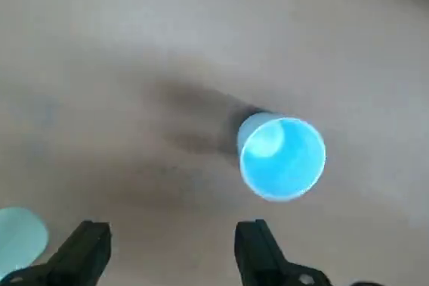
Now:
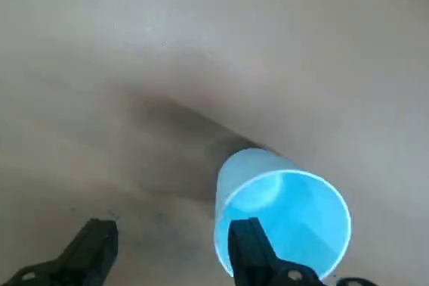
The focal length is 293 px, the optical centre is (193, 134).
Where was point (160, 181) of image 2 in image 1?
[199, 143]
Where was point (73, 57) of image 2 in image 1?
[132, 64]
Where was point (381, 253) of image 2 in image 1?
[363, 180]
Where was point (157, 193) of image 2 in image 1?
[197, 152]
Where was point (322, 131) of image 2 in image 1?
[309, 95]
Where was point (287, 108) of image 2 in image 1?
[282, 82]
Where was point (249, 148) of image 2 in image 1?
[257, 113]
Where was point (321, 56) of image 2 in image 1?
[302, 42]
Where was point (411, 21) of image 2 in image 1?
[362, 11]
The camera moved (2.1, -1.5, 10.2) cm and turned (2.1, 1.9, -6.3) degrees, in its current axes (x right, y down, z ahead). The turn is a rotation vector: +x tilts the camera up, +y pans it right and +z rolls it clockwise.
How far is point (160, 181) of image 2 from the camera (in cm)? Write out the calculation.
Match in image 1: (199, 143)
Lens distortion: small
Corrected for the turn = (199, 143) rotated by (-2.1, -1.9, 6.3) degrees = (188, 154)
Disparity in x = 188 - 160 = 28 px
Pixels from centre = 188 - 193 = -5 px
Depth = (focal length × move right - pixels from centre × move ahead) / disparity = (293 × 2.1 - (-5) × 10.2) / 28 = (615.3 - (-51)) / 28 = 666.3 / 28 = 23.8 cm
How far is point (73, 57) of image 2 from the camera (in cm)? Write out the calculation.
Match in image 1: (132, 64)
Lens distortion: small
Corrected for the turn = (132, 64) rotated by (-2.1, -1.9, 6.3) degrees = (130, 68)
Disparity in x = 130 - 73 = 57 px
Pixels from centre = 130 - 193 = -63 px
Depth = (focal length × move right - pixels from centre × move ahead) / disparity = (293 × 2.1 - (-63) × 10.2) / 57 = (615.3 - (-642.6)) / 57 = 1257.9 / 57 = 22.1 cm
